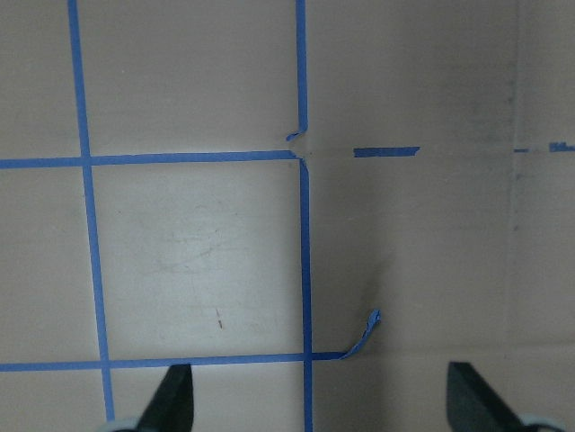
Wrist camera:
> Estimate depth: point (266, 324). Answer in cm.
49.5
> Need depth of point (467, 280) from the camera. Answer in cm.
49.3
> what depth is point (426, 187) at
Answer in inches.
18.8
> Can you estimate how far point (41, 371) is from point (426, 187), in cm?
50.4
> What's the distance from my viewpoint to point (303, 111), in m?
0.461
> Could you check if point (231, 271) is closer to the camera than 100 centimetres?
Yes.
